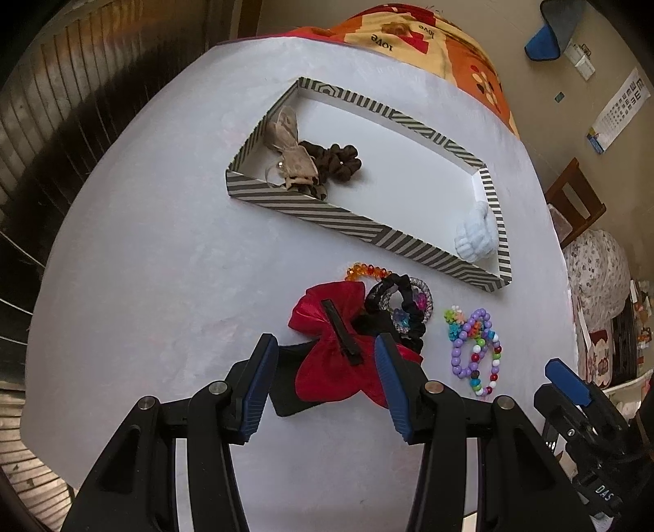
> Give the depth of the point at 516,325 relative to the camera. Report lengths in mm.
276 mm.
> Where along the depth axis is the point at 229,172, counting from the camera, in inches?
7.4 in, roughly.
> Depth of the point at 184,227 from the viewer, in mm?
It's 198 mm away.
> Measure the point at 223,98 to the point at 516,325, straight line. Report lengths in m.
That's roughly 0.523 m.
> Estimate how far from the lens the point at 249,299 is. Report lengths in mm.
195 mm from the camera.
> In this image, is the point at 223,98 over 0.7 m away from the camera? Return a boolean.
False
